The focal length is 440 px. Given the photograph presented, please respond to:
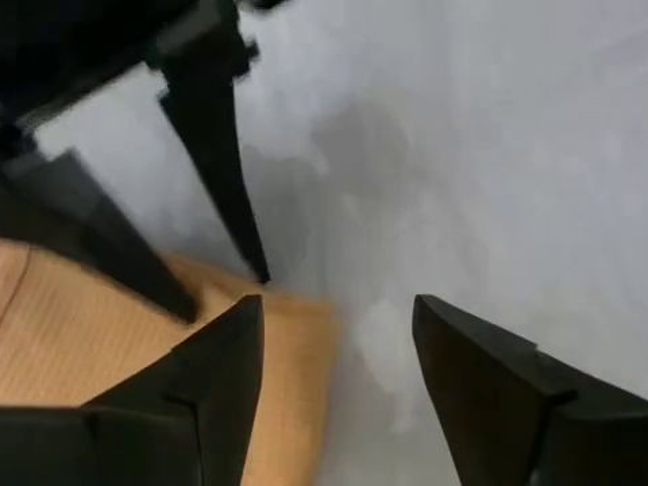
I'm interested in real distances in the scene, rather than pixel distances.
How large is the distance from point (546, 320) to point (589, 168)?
0.054m

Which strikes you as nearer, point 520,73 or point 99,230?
point 99,230

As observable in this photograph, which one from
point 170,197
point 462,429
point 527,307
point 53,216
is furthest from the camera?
point 170,197

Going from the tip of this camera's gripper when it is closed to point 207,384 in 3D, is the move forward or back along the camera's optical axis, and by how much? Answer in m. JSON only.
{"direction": "back", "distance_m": 0.046}

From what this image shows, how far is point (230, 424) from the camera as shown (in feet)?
0.239

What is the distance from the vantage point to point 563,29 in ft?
0.555

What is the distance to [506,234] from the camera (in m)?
0.149

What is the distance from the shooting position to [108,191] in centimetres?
19.9

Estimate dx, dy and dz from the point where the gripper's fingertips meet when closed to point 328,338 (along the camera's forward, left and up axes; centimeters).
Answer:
(3.6, 0.3, -1.1)

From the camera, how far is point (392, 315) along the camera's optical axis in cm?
14.9

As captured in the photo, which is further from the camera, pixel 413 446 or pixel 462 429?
pixel 413 446

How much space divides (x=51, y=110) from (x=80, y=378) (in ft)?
0.345

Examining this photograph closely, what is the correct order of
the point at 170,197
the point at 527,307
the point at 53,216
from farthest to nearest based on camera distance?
the point at 170,197 > the point at 527,307 > the point at 53,216

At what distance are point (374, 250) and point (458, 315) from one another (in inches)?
2.63

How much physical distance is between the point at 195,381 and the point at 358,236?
0.343ft

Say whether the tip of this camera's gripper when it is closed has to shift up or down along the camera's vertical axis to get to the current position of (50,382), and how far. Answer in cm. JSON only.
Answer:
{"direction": "down", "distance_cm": 3.5}

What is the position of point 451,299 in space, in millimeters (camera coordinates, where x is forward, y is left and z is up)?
(146, -42, -19)

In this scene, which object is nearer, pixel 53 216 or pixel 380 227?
pixel 53 216

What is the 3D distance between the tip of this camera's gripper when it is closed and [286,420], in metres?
0.047

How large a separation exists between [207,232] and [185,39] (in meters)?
0.084

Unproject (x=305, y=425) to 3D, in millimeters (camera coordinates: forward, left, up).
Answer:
(137, 6, -58)

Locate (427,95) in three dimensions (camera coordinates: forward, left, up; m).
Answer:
(0.174, -0.040, 0.058)

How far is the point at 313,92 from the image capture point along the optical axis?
188 millimetres

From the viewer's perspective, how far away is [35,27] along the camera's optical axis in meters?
0.095

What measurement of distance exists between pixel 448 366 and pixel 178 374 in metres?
0.054

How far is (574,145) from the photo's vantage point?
15.3 cm

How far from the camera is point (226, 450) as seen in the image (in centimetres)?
7.2
